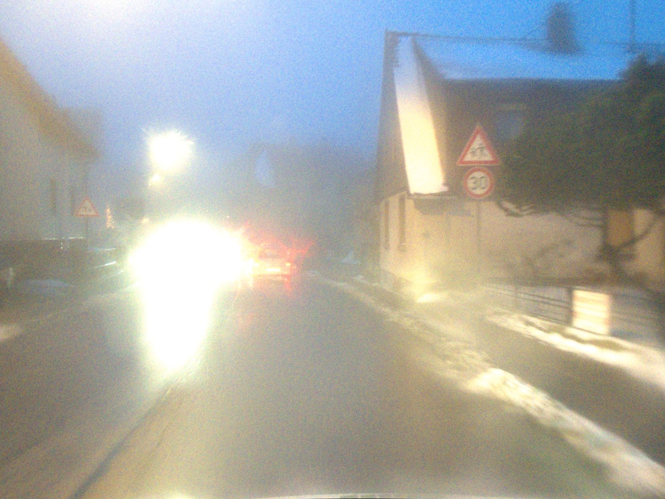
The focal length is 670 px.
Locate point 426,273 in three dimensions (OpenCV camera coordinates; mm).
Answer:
(2301, 570, 16400)

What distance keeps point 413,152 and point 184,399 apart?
37.5ft

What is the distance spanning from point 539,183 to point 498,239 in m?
5.28

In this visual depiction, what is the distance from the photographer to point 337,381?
299 inches

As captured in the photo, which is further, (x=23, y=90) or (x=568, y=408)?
(x=23, y=90)

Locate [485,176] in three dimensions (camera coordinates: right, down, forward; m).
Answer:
(2.99, -1.36, 13.01)

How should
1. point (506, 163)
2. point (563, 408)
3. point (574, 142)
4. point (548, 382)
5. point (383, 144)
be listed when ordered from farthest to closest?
point (383, 144)
point (506, 163)
point (574, 142)
point (548, 382)
point (563, 408)

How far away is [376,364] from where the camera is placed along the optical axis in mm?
8543

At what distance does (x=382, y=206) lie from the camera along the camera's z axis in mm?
23165

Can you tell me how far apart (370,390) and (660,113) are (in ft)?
17.8

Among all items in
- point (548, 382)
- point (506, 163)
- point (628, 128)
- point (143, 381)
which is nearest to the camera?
point (548, 382)

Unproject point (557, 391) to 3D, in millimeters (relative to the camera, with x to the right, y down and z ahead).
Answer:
(2193, 1322, 6479)

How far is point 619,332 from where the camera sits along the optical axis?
328 inches

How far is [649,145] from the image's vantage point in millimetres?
9011

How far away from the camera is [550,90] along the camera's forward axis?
16293 millimetres

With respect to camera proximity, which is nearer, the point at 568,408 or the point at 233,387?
the point at 568,408

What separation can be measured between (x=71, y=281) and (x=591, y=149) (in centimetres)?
1836

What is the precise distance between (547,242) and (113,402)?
12.4 metres

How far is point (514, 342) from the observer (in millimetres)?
9598

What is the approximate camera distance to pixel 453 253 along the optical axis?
16443 millimetres

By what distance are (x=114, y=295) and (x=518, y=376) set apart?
1483 centimetres

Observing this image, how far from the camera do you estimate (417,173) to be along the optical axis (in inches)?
652

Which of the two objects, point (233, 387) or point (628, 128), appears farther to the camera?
point (628, 128)
